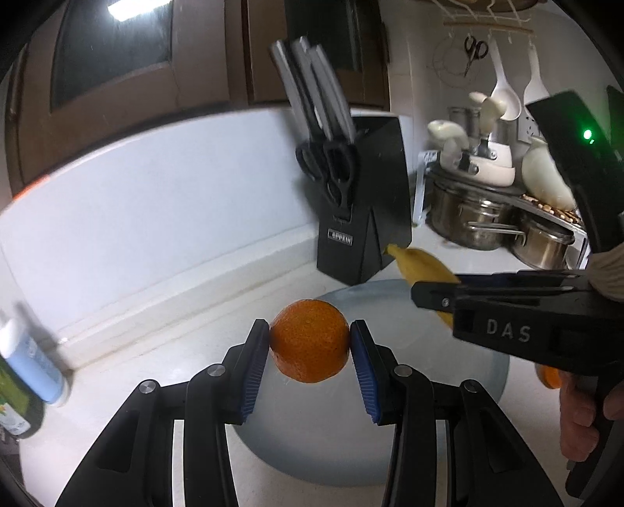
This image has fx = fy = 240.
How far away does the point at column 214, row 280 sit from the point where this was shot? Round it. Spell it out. Thirty-one centimetres.
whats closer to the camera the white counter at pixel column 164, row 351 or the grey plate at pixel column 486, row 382 The grey plate.
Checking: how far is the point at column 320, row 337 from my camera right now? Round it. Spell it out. Eleven centimetres.
